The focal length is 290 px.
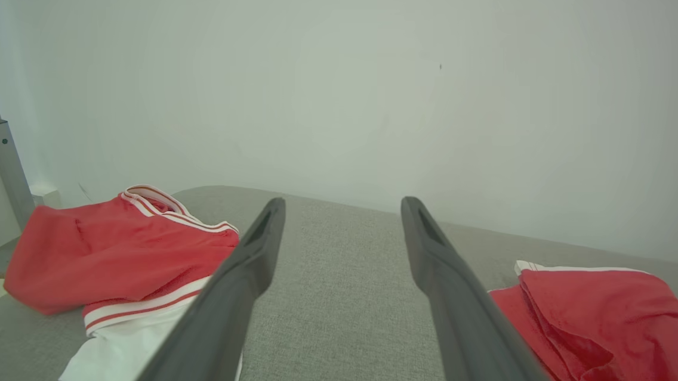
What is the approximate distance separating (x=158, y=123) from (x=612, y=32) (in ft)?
3.011

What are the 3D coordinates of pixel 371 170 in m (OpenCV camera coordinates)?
(0.072, -0.043, 0.629)

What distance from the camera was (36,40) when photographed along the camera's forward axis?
661 millimetres

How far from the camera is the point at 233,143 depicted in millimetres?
661

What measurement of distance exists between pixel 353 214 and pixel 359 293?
0.618ft

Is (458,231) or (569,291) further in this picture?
(458,231)

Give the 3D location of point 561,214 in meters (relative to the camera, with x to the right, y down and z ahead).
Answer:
(0.468, 0.051, 0.596)

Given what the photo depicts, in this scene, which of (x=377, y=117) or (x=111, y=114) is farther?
(x=111, y=114)

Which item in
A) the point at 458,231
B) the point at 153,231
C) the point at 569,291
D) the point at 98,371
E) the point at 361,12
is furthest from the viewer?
the point at 361,12

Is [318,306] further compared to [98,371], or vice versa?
[318,306]

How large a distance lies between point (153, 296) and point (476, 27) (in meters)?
0.620

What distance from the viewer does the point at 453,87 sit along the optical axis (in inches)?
21.77

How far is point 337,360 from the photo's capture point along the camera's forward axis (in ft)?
0.746

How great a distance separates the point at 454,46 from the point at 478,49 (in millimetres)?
44

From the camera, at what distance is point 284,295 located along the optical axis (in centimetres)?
28.2

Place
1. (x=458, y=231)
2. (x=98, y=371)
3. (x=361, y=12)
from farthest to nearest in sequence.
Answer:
1. (x=361, y=12)
2. (x=458, y=231)
3. (x=98, y=371)

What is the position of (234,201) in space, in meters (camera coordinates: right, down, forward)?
(-0.170, 0.018, 0.478)

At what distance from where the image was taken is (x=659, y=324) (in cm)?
22.6

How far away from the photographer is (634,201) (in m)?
0.564

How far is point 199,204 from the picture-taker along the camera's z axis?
457mm

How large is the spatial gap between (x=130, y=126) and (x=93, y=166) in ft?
0.590

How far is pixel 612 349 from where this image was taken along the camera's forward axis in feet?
0.710

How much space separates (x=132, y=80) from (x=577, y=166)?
96.0cm
